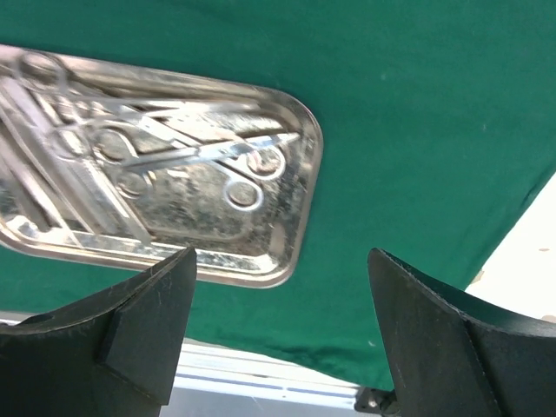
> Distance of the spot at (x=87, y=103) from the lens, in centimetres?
Roughly 21.1 centimeters
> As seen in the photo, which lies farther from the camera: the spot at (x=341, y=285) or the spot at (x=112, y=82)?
The spot at (x=341, y=285)
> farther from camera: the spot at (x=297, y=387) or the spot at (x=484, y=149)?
The spot at (x=297, y=387)
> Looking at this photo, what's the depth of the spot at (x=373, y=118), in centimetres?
Roughly 20.8 centimeters
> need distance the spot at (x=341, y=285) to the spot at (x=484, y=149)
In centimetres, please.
Roughly 15.1 centimeters
